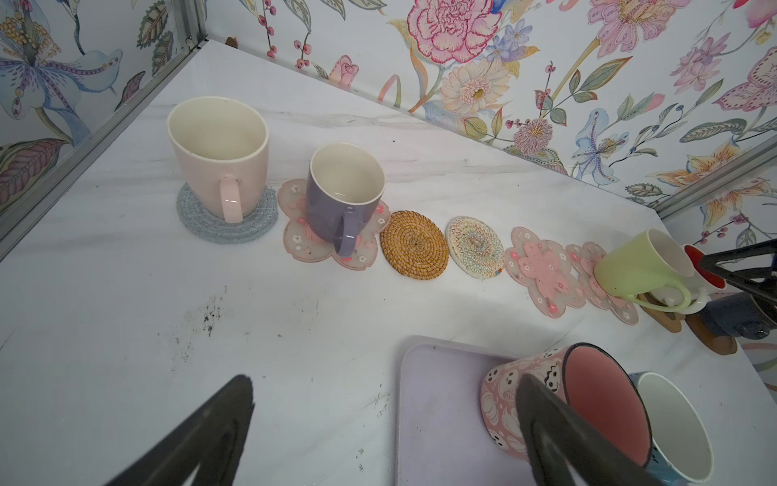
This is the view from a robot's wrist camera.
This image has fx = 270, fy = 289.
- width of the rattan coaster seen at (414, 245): 100 millimeters
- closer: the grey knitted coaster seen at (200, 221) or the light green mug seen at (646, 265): the grey knitted coaster
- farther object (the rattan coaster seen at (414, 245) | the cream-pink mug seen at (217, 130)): the rattan coaster
